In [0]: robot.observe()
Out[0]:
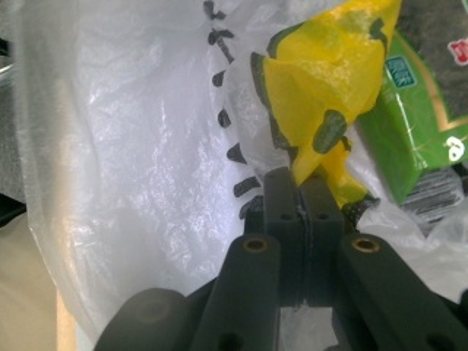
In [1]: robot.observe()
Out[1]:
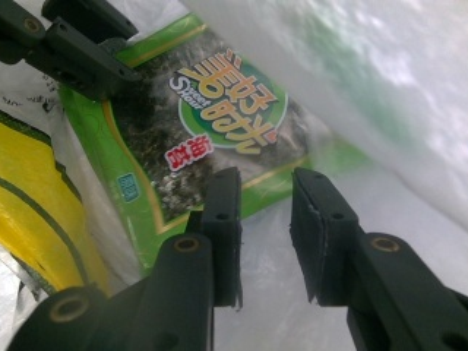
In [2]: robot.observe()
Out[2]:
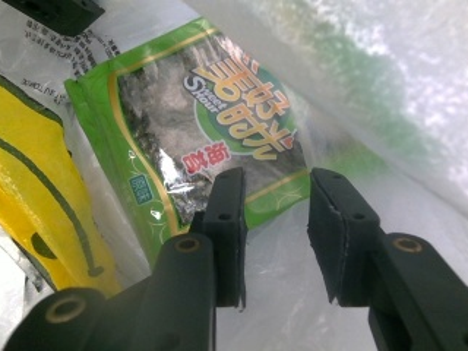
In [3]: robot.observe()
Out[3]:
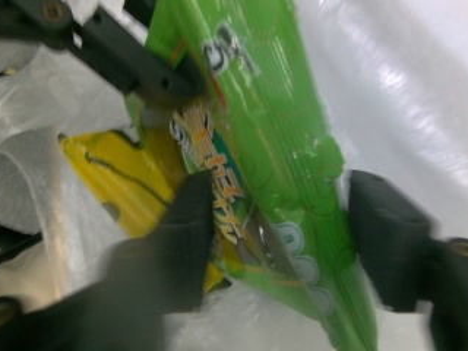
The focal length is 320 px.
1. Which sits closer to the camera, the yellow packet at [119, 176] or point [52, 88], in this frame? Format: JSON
{"answer": "yellow packet at [119, 176]"}
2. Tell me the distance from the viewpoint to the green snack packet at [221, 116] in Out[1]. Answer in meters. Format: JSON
{"answer_m": 0.151}
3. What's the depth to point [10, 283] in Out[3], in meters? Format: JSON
{"answer_m": 0.355}
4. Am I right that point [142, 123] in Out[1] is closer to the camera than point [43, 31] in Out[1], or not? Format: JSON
{"answer": false}
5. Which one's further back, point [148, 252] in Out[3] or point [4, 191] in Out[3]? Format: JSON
{"answer": "point [4, 191] in Out[3]"}
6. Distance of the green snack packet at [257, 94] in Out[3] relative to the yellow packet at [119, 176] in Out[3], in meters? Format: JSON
{"answer_m": 0.106}
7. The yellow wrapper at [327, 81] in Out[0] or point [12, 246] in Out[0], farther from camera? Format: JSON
{"answer": "point [12, 246] in Out[0]"}
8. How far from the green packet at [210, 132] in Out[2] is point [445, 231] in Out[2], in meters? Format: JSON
{"answer_m": 0.119}
